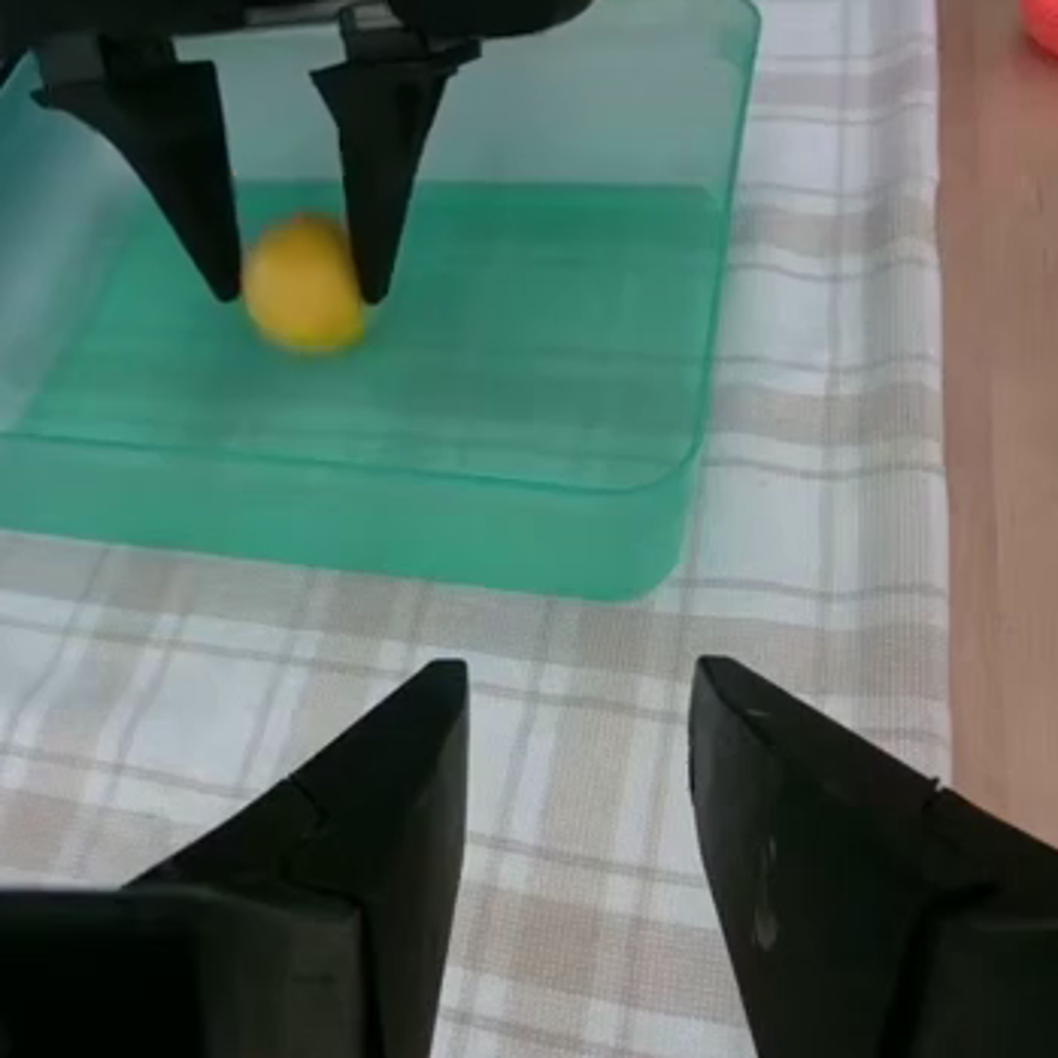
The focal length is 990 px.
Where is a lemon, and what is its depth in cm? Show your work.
Pixel: (301, 286)
Opposite edges: (281, 221), (319, 349)
Apparent size = √((319 − 281)² + (349 − 221)²) = 134 px
Actual size ≈ 4.0 cm
Distance = focal length × actual size ÷ apparent size = 990 × 4.0 ÷ 134 = 29.6 cm
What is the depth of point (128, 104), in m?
0.28
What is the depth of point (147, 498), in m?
0.27
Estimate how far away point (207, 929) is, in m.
0.04
